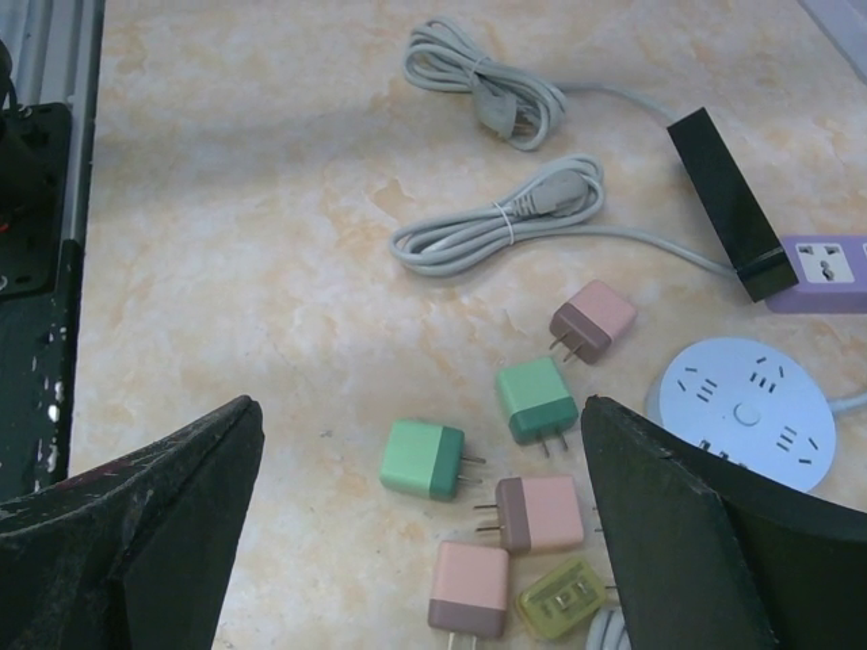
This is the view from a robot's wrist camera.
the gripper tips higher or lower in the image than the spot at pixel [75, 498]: higher
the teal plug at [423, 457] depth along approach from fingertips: 0.087 m
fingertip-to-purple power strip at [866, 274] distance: 0.402 m
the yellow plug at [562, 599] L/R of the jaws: right
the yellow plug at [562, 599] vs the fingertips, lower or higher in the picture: lower
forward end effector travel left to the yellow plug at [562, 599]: 0.006 m
